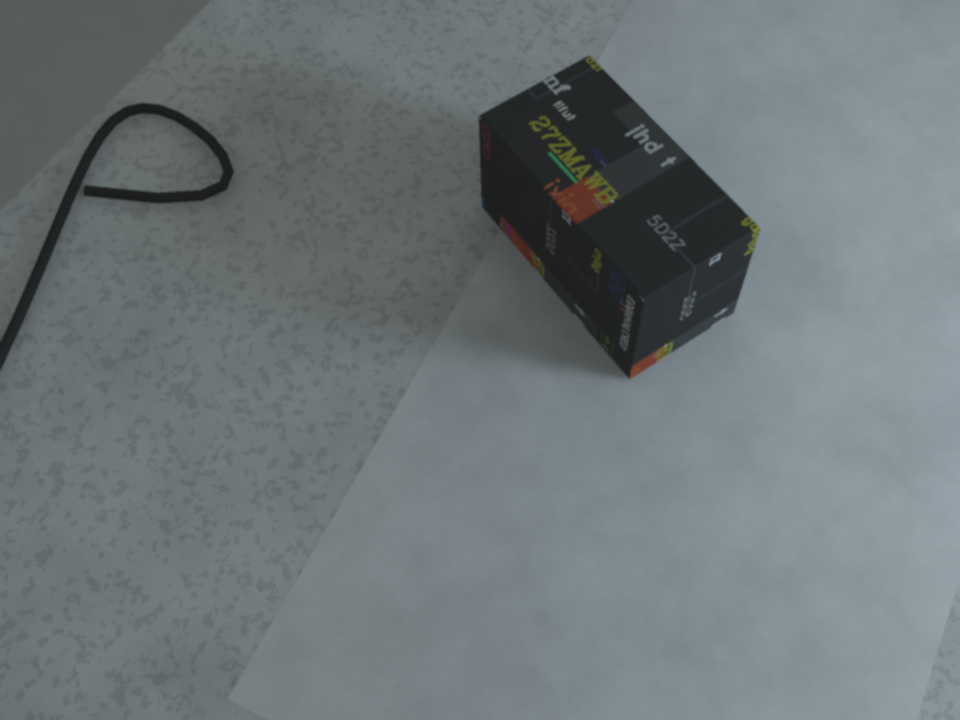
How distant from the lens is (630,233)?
532 mm

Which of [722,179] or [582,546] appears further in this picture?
[722,179]

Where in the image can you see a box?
(613, 214)

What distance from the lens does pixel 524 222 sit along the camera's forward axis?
59.0cm

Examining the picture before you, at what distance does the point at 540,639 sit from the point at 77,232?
0.324 metres

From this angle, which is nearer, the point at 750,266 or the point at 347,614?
the point at 347,614

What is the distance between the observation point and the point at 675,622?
0.522m

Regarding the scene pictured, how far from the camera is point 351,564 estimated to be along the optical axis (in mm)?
538

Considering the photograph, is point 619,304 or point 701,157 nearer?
point 619,304

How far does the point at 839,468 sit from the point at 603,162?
18.0cm

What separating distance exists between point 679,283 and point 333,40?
0.285 meters

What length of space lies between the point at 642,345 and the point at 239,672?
23.2cm

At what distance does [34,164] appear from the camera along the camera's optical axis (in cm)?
183.7

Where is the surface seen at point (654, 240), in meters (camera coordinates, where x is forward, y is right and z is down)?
(0.530, 0.077, -0.053)

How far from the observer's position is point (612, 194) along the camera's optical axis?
21.37 inches

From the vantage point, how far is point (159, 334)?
599 millimetres

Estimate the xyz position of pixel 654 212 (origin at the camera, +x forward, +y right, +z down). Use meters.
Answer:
(0.537, 0.079, -0.066)

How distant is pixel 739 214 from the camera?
536 millimetres
